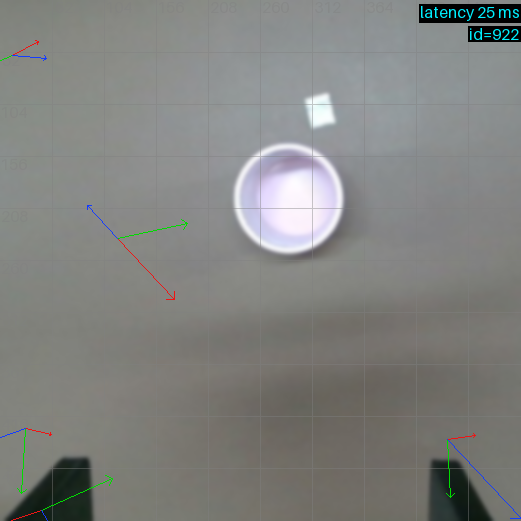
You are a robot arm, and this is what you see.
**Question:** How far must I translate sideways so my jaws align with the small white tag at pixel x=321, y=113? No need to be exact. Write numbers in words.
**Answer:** three centimetres to the right

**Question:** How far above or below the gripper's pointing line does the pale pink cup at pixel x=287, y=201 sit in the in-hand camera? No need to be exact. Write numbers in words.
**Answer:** eight centimetres up

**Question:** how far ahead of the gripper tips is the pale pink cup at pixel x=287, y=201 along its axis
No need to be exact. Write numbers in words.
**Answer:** forty-one centimetres

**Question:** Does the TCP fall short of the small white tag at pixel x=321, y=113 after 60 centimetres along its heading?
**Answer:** no

